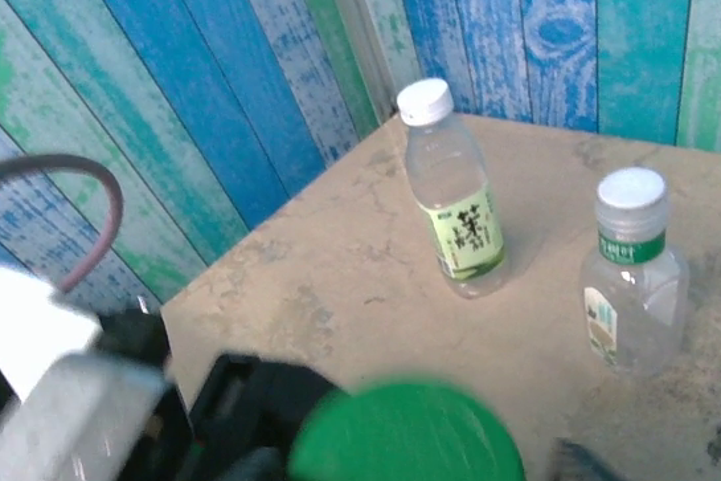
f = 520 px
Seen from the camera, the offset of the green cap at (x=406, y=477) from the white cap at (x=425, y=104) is 1.1 cm to the left, 16.6 cm down and 28.7 cm back.
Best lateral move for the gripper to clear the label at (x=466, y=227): left.
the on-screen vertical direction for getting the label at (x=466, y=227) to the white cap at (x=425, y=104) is up
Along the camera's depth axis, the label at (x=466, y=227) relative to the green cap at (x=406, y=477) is farther.
